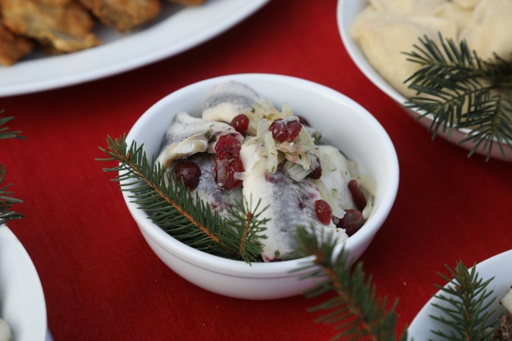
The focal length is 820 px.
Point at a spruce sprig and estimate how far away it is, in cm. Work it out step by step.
Position in the image: (185, 207)
Endpoints: (100, 149), (259, 254)
Span in the image = sqrt((259 - 100)^2 + (254 - 149)^2) = 191 px
Real span: about 9.2 cm
Depth = focal length * real span / span in the image = 820 * 9.2 / 191 = 39.5 cm
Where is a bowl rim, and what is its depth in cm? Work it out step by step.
Position in the image: (263, 267)
Endpoints: (137, 221), (393, 146)
Span in the image = sqrt((393 - 137)^2 + (221 - 146)^2) = 267 px
Real span: about 13.0 cm
Depth = focal length * real span / span in the image = 820 * 13.0 / 267 = 39.9 cm
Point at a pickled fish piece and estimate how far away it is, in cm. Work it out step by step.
Position in the image: (281, 205)
Endpoints: (244, 144), (295, 246)
Span in the image = sqrt((295 - 244)^2 + (246 - 144)^2) = 114 px
Real span: about 5.6 cm
Depth = focal length * real span / span in the image = 820 * 5.6 / 114 = 40.3 cm
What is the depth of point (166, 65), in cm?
59.7
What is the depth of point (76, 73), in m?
0.546
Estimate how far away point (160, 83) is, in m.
0.583
